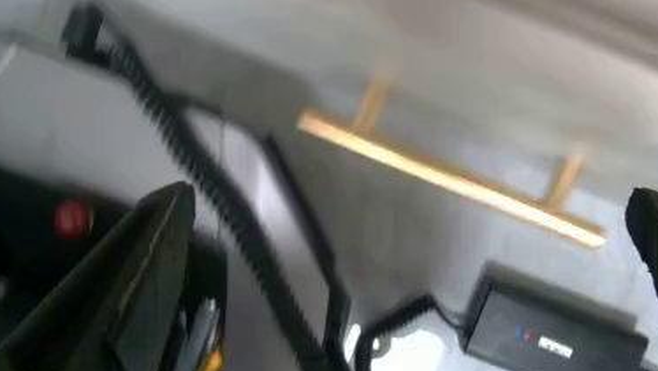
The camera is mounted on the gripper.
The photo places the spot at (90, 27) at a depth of 53.0 centimetres.
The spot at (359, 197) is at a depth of 70.5 centimetres.
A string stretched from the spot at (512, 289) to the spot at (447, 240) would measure 9.8 centimetres.
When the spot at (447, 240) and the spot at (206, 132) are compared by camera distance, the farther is the spot at (447, 240).
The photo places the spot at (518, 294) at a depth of 67.3 centimetres.
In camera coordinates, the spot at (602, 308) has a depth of 68.1 centimetres.
